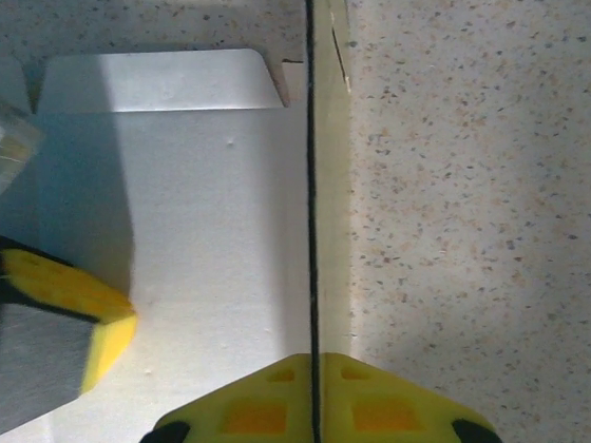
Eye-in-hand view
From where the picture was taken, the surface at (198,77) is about 8.2in away.
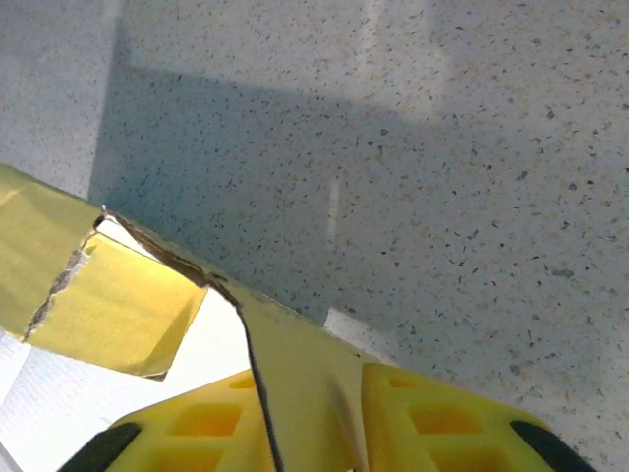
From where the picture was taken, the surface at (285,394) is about 2.6in away.
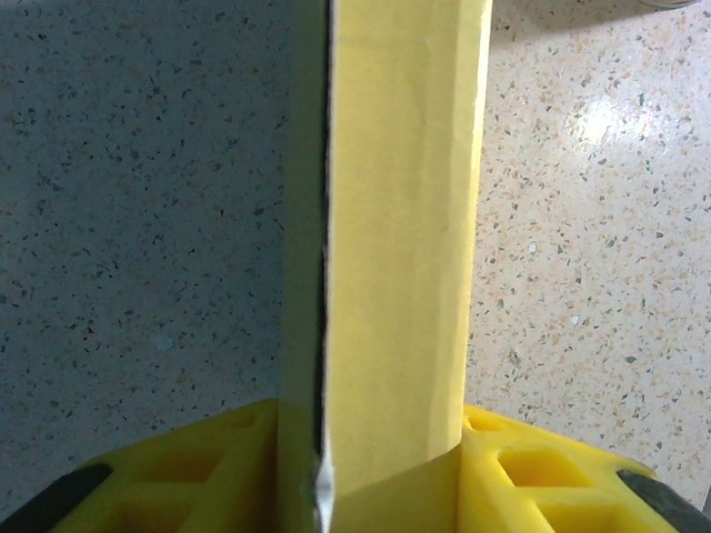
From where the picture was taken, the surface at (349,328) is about 2.5in away.
